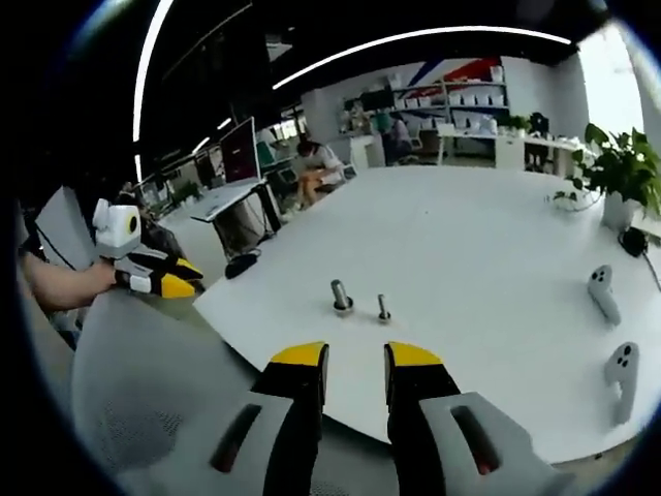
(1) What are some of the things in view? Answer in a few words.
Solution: Table, bolts, controllers, plant, grippers, people, shelves
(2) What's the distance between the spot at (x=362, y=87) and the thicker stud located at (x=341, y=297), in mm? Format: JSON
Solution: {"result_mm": 5961}
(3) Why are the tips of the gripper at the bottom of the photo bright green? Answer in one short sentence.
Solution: The gripper's tips are yellow, not green.
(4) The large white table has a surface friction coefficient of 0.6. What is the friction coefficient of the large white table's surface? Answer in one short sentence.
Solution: The table's surface friction coefficient is 0.6.
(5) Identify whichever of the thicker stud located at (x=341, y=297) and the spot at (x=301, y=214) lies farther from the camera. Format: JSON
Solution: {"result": "spot at (x=301, y=214)"}
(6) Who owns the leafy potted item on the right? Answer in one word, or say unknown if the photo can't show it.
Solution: Unknown
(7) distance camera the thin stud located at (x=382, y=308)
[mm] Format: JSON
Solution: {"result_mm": 330}
